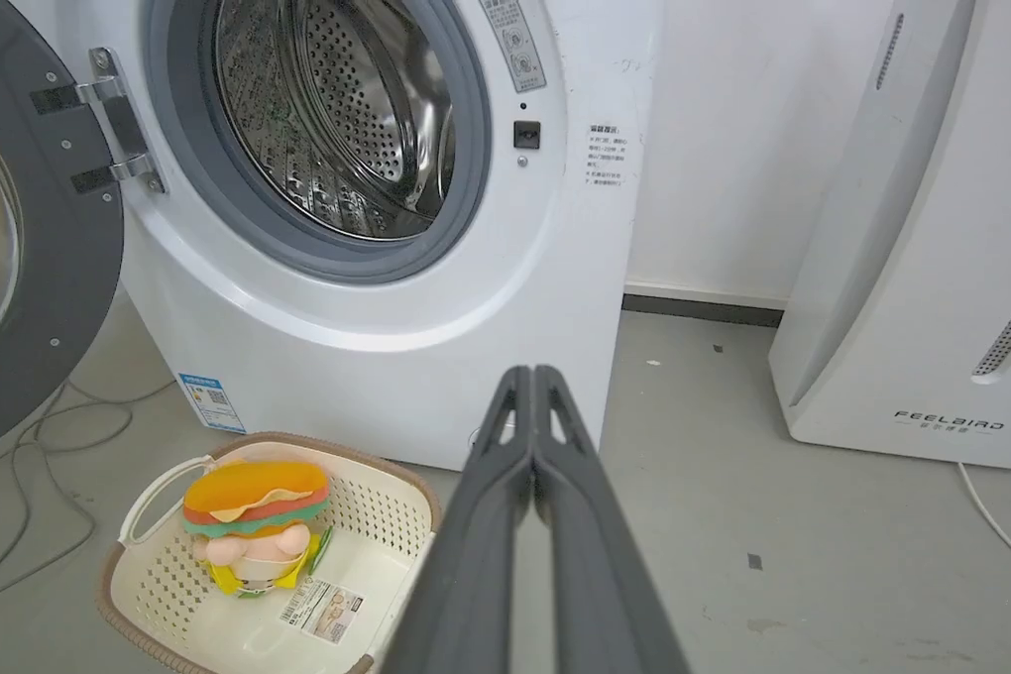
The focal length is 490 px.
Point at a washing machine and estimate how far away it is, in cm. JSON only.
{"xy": [347, 167], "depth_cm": 83.1}
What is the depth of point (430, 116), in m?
0.780
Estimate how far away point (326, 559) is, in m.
0.601
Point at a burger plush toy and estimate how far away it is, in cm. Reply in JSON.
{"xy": [254, 504], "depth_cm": 50.3}
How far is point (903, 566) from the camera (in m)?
0.601
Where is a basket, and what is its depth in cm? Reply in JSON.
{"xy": [284, 647], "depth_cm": 52.6}
